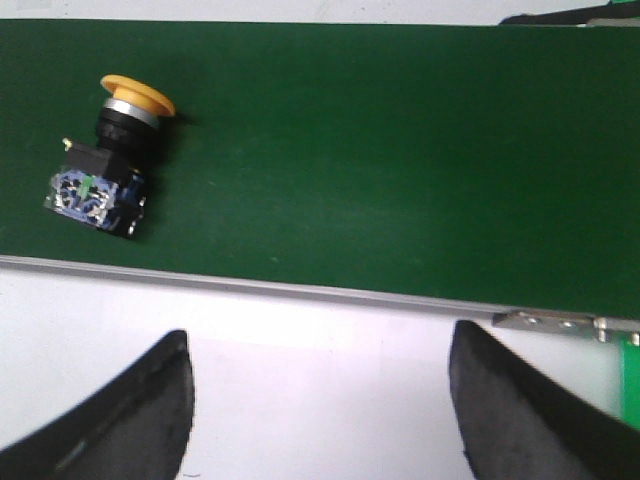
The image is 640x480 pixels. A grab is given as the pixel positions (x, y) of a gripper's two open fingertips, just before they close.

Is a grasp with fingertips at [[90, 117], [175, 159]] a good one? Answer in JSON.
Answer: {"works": true}

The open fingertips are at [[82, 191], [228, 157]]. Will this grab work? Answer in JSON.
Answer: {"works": false, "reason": "finger_hits_object"}

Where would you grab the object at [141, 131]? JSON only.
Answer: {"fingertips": [[82, 235], [163, 91]]}

